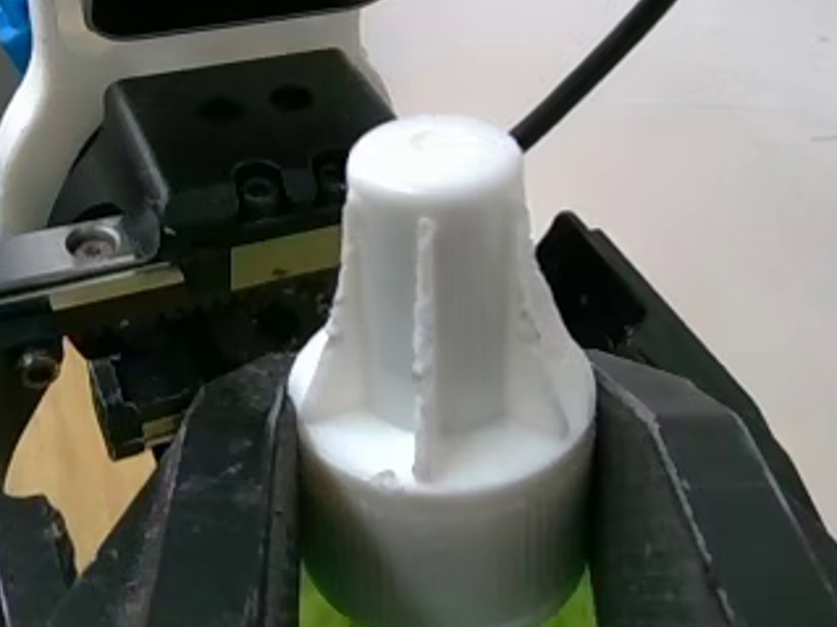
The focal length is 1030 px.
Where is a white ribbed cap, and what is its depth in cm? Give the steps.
Pixel: (444, 384)
Opposite edges: (292, 383), (591, 383)
Size in the image = 591 - 292 = 299 px
Actual size ~ 2.5 cm
Depth = focal length * actual size / size in the image = 1030 * 2.5 / 299 = 8.6 cm
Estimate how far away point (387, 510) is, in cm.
8.1
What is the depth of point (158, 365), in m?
0.14
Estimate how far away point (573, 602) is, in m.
0.09
